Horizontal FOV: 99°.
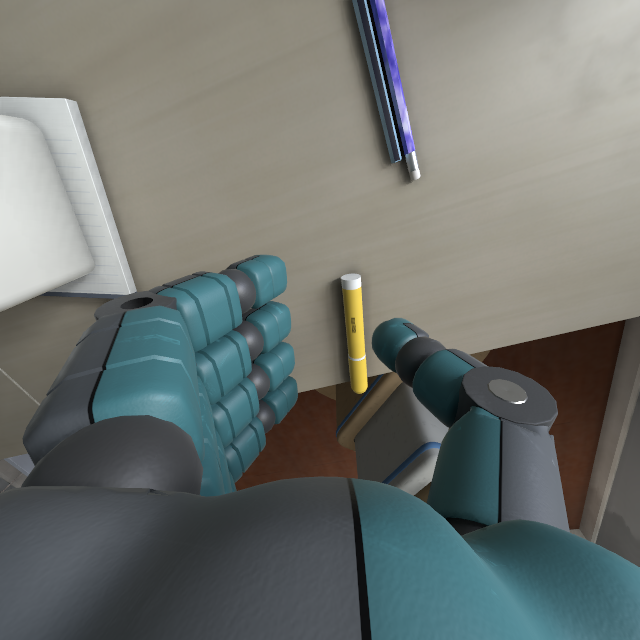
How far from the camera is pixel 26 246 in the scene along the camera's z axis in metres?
0.174

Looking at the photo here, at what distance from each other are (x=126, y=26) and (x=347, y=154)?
150mm

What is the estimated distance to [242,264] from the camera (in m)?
0.134

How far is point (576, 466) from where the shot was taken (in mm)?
1492

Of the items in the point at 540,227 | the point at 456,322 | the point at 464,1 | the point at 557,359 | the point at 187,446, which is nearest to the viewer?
the point at 187,446

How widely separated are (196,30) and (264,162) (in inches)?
3.01

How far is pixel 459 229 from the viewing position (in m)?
0.212

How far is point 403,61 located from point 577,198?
15.6 centimetres

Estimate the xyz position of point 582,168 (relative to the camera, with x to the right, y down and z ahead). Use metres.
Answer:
(0.182, -0.105, 0.190)

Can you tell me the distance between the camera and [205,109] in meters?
0.181

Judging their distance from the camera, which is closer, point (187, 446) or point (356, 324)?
point (187, 446)

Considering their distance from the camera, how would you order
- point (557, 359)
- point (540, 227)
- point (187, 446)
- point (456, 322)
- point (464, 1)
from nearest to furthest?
1. point (187, 446)
2. point (464, 1)
3. point (540, 227)
4. point (456, 322)
5. point (557, 359)

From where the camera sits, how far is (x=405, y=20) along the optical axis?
0.518 ft

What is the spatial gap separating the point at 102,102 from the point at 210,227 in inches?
3.86

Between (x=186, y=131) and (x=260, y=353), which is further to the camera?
(x=186, y=131)

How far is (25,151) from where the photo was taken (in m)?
0.172

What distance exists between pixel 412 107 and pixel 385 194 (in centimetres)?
5.3

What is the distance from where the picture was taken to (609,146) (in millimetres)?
183

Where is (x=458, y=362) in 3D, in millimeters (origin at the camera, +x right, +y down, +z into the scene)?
(62, 19, 123)

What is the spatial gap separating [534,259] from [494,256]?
0.106 feet

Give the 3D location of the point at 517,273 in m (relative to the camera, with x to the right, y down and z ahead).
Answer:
(0.164, -0.039, 0.227)

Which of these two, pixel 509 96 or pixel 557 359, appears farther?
pixel 557 359

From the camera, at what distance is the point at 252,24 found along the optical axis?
0.528 feet
